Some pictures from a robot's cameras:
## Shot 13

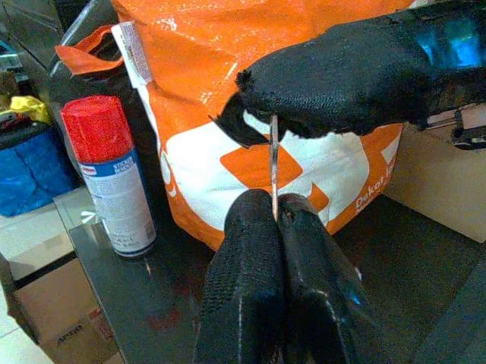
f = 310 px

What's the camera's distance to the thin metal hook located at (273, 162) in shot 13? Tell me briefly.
Maybe 10.3 cm.

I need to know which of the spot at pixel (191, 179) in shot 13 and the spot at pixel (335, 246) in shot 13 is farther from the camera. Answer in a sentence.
The spot at pixel (191, 179) in shot 13 sits farther back.

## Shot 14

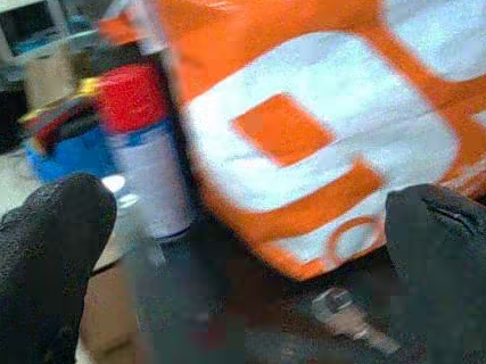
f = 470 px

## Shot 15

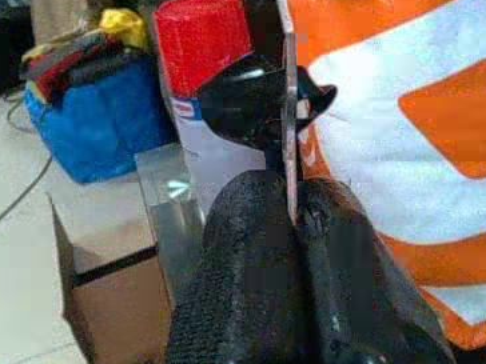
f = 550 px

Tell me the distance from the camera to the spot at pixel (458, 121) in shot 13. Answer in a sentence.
Its depth is about 10.6 cm.

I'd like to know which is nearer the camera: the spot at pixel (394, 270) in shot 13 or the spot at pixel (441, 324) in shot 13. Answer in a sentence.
I'd say the spot at pixel (441, 324) in shot 13.

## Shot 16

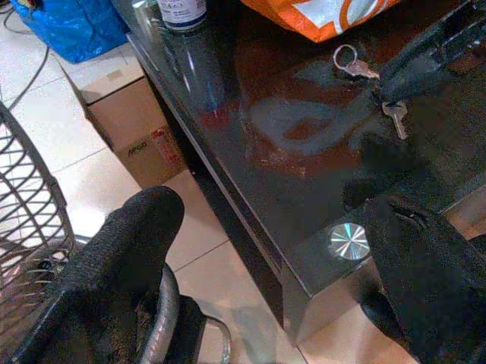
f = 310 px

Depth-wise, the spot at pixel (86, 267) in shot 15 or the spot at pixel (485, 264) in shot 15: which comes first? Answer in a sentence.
The closer one is the spot at pixel (485, 264) in shot 15.

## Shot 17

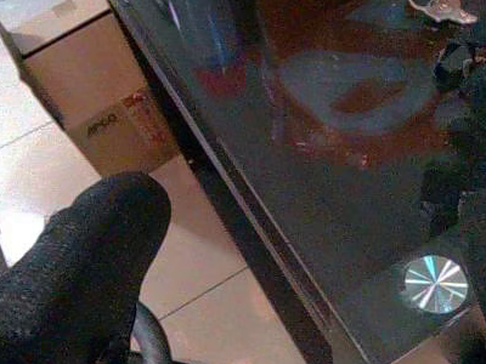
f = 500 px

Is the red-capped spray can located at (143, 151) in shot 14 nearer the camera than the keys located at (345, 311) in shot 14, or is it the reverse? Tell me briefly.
The keys.

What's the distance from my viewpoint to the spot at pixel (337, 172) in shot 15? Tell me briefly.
Roughly 30.2 cm.

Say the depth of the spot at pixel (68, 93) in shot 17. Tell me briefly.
Roughly 80.6 cm from the viewpoint.

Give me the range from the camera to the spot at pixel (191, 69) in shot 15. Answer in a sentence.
I'd estimate 32.8 cm.

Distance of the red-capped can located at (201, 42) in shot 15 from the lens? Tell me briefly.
Looks like 32.0 cm.

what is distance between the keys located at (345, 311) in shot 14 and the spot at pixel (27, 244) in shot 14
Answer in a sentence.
That's roughly 36.4 cm.

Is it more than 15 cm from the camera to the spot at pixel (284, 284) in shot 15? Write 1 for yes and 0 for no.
0

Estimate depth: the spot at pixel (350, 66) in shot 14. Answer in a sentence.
It's 35.0 cm away.

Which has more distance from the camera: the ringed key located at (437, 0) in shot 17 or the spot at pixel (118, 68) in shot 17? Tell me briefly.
The spot at pixel (118, 68) in shot 17.

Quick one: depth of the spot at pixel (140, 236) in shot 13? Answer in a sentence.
The depth is 37.9 cm.

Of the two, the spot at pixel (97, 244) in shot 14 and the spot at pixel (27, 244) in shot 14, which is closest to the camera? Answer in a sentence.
That's the spot at pixel (27, 244) in shot 14.

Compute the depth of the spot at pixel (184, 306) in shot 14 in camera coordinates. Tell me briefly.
Estimated at 44.6 cm.

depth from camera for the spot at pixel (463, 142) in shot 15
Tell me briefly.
25.6 cm from the camera.

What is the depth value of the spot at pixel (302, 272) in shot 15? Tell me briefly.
Somewhere near 7.3 cm.

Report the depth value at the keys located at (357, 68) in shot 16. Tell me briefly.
Estimated at 30.0 cm.

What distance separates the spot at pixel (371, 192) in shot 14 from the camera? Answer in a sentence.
The spot at pixel (371, 192) in shot 14 sits about 40.1 cm away.

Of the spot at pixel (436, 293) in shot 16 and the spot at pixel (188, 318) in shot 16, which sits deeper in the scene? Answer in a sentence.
I'd go with the spot at pixel (188, 318) in shot 16.

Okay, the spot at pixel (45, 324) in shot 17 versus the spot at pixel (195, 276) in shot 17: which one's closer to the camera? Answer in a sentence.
It looks like the spot at pixel (45, 324) in shot 17 is nearer.

